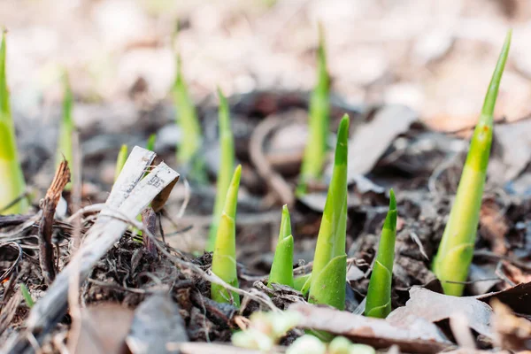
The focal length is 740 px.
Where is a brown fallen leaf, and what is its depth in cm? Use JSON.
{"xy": [442, 310], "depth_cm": 21.4}
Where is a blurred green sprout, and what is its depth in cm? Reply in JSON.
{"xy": [470, 196], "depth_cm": 24.2}
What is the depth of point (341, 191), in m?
0.214
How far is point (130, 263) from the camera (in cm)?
21.7
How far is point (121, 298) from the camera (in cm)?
20.5
